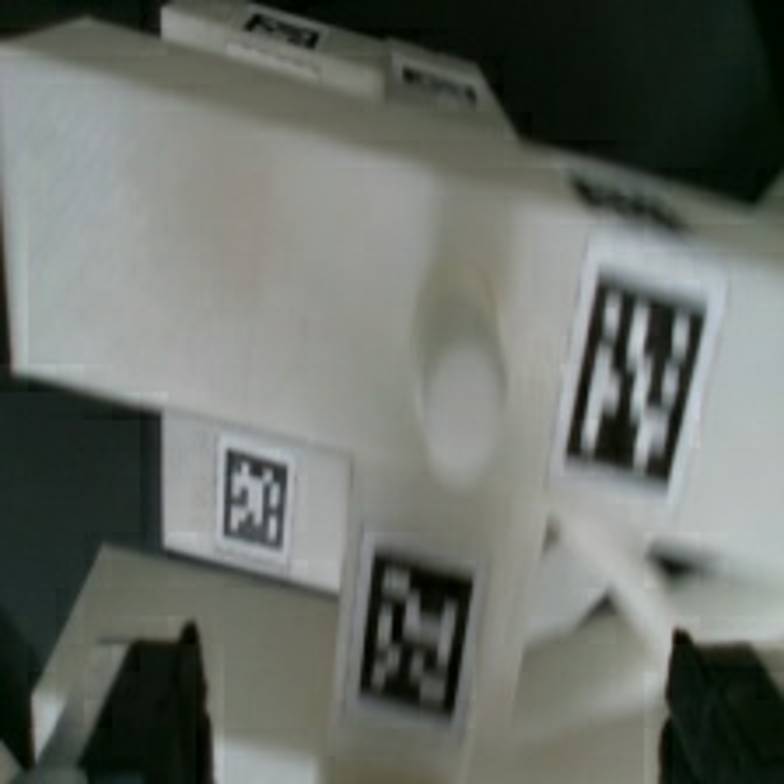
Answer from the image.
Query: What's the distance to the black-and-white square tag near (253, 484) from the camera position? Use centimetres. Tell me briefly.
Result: Maybe 18 centimetres.
